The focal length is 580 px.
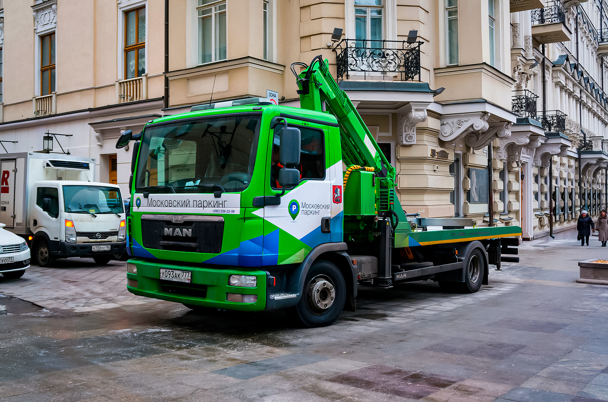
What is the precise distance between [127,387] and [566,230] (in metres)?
31.0

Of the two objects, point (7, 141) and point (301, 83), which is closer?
point (301, 83)

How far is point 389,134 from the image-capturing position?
14.9 m

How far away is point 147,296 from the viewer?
7152 millimetres

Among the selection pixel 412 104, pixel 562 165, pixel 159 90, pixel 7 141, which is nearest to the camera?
pixel 412 104

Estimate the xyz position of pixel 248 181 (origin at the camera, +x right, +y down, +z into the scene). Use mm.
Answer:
(-611, -212, 6383)

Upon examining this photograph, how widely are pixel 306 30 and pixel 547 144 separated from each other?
15183mm

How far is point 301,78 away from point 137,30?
1268 cm

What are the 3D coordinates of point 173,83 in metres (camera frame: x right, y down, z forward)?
(-3.60, -3.24, 15.92)

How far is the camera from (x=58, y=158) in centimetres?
1502

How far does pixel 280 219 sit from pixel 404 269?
3.14 m

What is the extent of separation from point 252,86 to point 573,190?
89.5ft

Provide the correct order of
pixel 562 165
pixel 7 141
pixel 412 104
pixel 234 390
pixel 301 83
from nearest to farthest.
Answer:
1. pixel 234 390
2. pixel 301 83
3. pixel 412 104
4. pixel 7 141
5. pixel 562 165

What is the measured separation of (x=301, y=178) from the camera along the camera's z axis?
6.93 metres

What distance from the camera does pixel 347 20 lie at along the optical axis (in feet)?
47.0

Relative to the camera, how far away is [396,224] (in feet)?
27.9

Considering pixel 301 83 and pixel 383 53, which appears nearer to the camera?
pixel 301 83

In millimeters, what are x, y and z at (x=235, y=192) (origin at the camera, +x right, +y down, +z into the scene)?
(-756, -98, 6426)

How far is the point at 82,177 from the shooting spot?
15570mm

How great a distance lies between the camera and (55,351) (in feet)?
19.6

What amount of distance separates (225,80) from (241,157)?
8.71 meters

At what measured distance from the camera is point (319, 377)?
504 cm

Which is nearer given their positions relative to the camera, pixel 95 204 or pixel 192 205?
pixel 192 205
